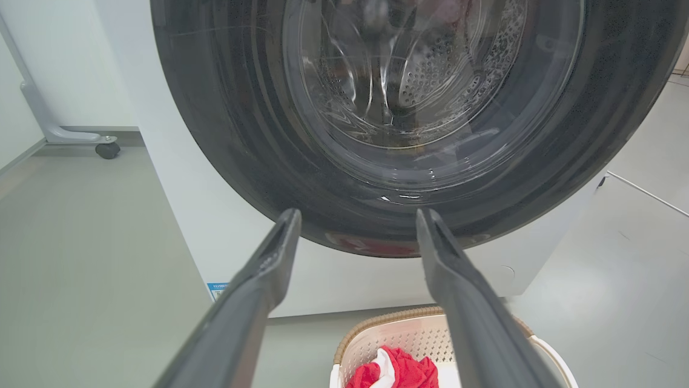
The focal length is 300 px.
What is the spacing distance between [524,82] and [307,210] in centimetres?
29.6

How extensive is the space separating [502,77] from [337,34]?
202 mm

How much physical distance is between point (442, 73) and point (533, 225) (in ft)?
0.939

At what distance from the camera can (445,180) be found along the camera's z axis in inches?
14.95

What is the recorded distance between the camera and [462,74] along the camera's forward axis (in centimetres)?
35.3

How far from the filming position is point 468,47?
33.5 centimetres

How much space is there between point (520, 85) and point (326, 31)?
23.2 centimetres

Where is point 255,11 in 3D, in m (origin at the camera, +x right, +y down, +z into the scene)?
(-0.074, -0.151, 0.251)

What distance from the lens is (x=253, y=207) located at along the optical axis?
0.348m

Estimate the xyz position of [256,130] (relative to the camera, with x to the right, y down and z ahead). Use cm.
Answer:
(-8.5, -6.2, 29.5)

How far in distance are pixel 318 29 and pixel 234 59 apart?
0.289 ft

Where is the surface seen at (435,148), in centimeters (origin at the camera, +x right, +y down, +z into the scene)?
(11.8, -5.8, 38.0)

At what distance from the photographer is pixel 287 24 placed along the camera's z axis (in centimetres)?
27.2

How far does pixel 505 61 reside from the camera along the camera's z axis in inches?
13.38

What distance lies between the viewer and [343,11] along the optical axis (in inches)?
11.70

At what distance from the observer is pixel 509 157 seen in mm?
362

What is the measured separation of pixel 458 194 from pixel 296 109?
0.227 meters

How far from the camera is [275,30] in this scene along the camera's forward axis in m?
0.269
